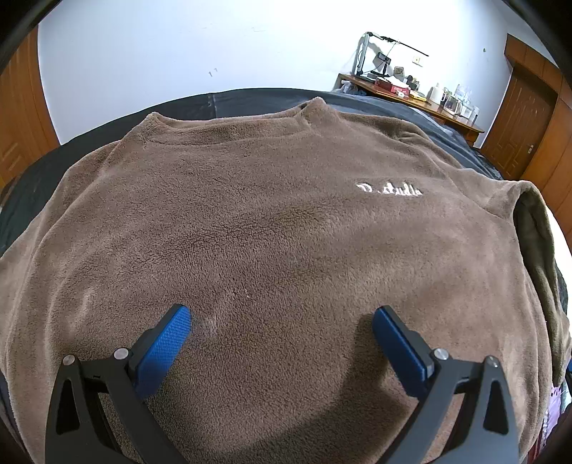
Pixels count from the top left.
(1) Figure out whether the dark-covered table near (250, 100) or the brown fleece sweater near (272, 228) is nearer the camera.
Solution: the brown fleece sweater
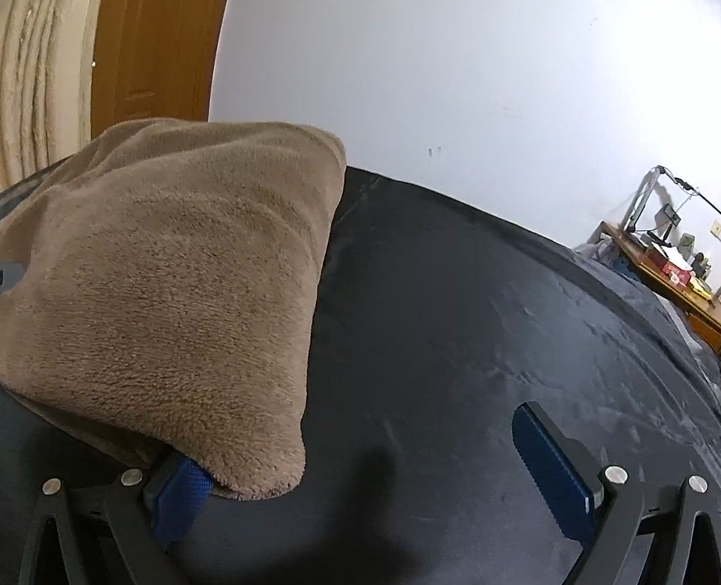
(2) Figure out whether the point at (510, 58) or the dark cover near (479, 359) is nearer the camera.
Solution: the dark cover near (479, 359)
